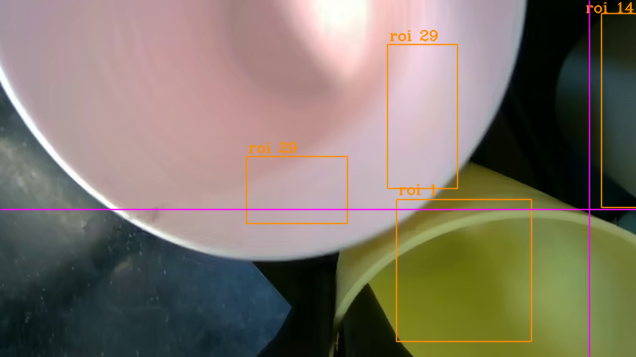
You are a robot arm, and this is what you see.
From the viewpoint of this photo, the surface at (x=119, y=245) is 16 cm away.
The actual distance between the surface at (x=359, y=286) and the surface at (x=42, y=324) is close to 18 cm.
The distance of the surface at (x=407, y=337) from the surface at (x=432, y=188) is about 8 cm.
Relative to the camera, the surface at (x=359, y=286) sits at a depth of 7 cm.
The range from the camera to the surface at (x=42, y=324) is 18 cm.
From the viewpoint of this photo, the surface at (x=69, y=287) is 17 cm away.
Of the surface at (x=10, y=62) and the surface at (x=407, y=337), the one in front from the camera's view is the surface at (x=10, y=62).
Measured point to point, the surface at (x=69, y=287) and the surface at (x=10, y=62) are 16 cm apart.
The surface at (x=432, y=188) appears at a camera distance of 6 cm.
